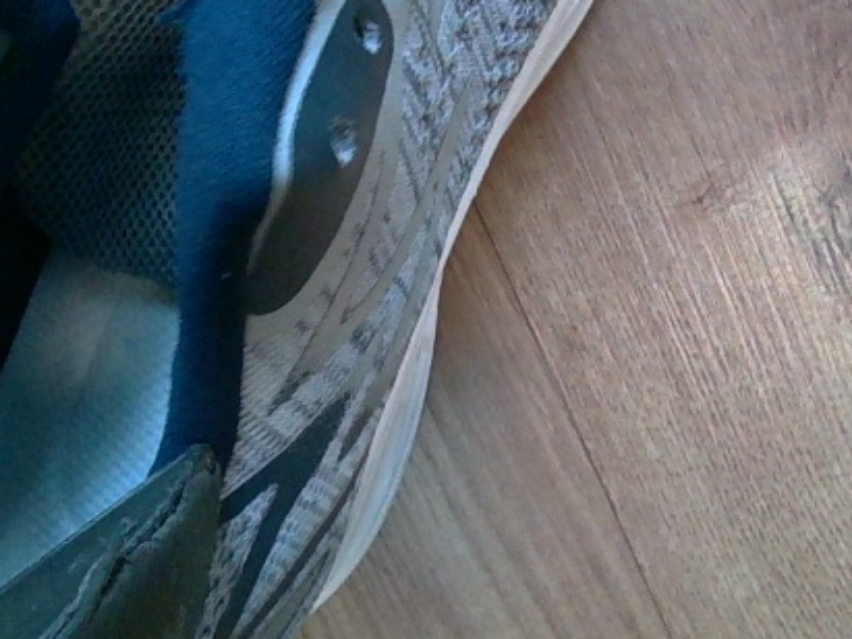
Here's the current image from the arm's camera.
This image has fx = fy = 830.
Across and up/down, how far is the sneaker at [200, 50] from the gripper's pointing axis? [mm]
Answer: left by 39 millimetres, up by 48 millimetres
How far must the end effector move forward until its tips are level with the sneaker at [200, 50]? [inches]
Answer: approximately 0.5 inches
